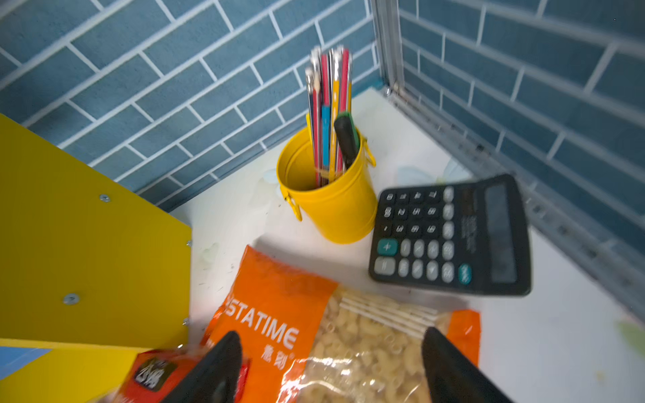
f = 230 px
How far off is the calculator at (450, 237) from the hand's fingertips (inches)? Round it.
8 in
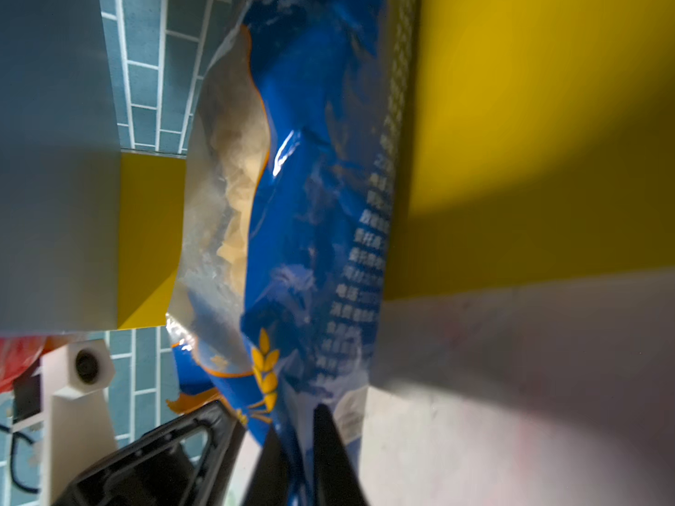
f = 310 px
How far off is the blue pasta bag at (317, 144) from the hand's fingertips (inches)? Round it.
3 in
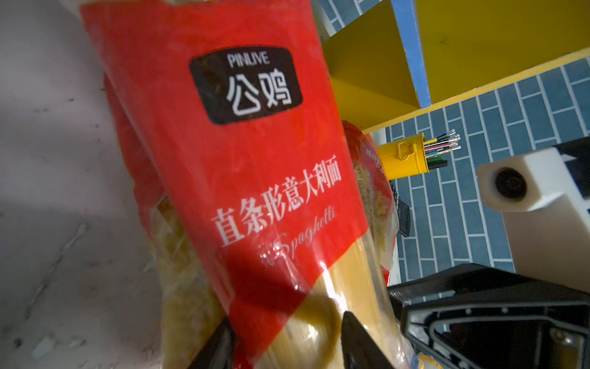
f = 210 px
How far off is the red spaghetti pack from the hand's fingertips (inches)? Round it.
3 in
